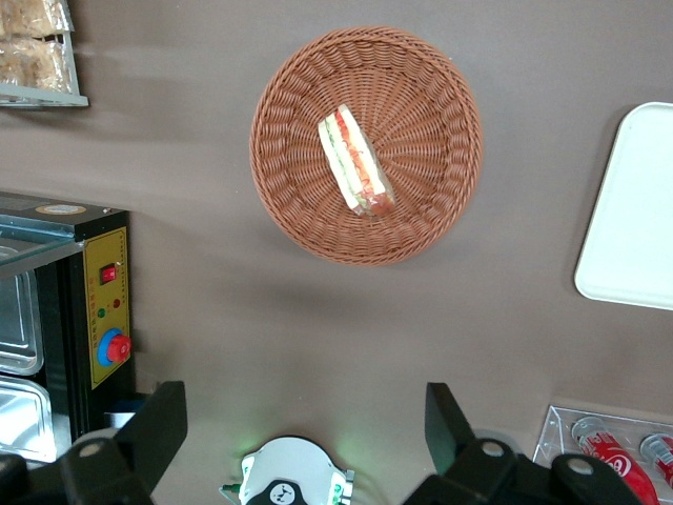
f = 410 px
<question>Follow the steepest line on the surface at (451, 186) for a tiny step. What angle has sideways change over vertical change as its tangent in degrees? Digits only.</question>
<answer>34</answer>
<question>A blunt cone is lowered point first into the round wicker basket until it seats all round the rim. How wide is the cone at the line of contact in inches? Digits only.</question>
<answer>11</answer>
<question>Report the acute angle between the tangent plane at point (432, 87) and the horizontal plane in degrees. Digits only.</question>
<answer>60</answer>
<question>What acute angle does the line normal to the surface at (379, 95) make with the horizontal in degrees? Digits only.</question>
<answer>85</answer>
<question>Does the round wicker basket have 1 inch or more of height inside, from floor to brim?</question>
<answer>Yes</answer>
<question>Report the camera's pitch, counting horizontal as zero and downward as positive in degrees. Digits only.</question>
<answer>73</answer>
